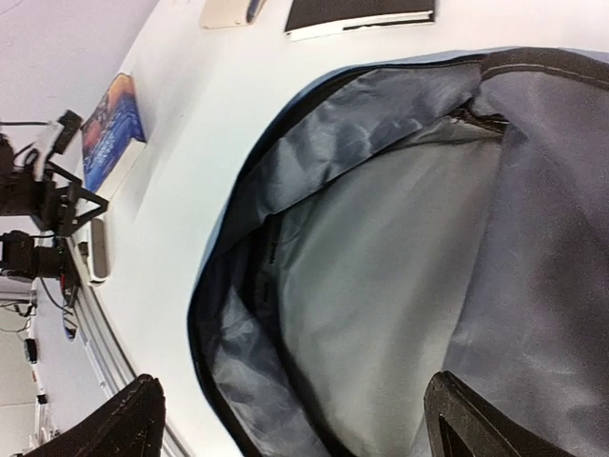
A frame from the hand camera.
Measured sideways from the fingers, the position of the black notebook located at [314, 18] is 1.4 centimetres right.
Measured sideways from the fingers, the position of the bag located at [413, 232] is 7.2 centimetres right.
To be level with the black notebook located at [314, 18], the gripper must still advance 27.2 centimetres.
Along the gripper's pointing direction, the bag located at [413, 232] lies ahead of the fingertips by 11.8 centimetres.
